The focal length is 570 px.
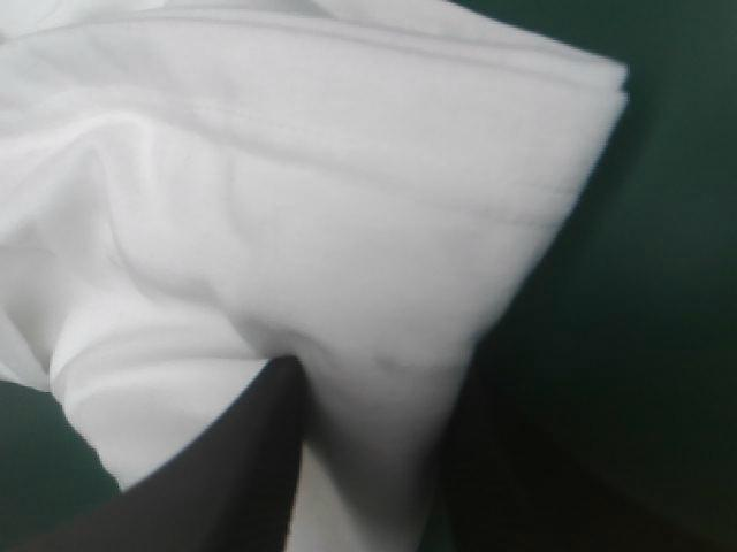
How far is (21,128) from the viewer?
152 millimetres

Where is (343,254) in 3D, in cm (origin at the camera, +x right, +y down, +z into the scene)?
(-0.5, 0.1, 11.3)

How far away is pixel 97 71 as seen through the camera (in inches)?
5.54

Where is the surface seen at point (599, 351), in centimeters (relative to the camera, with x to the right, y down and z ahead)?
(3.9, 1.7, 9.6)

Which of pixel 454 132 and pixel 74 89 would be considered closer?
pixel 454 132

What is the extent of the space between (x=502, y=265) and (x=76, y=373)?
11.9 cm

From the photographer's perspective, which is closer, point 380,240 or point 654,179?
point 654,179

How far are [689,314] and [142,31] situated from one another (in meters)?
0.124

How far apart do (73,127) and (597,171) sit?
0.128 metres

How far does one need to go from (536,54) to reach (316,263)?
5.6 cm

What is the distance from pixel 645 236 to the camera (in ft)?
0.291

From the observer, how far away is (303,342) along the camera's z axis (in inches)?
4.72

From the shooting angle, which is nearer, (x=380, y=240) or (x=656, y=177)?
(x=656, y=177)

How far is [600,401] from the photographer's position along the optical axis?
0.097 meters

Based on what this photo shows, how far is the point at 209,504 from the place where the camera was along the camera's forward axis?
6.8 centimetres

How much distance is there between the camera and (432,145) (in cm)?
10.5

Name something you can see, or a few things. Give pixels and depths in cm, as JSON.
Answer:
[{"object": "T-shirt", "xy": [347, 173], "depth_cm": 11.3}]

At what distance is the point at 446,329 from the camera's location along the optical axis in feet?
0.358
